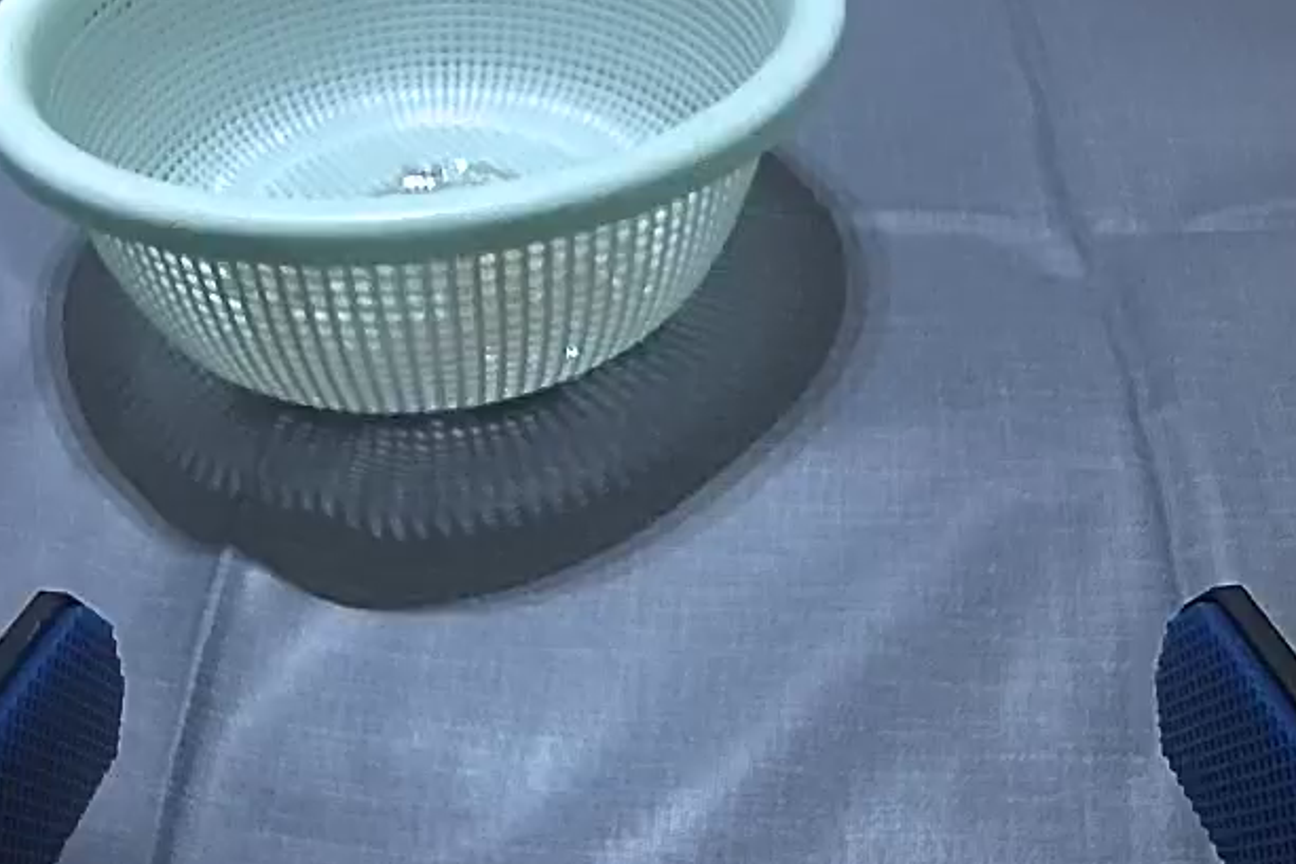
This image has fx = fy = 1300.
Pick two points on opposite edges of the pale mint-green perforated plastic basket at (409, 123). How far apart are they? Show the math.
Real span ≈ 16.4 cm
Edges: (15, 181), (826, 70)
Span in the image = √((826 − 15)² + (181 − 70)²) = 819 px
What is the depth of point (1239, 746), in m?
0.091
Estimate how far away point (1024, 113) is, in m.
0.392
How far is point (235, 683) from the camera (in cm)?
23.9
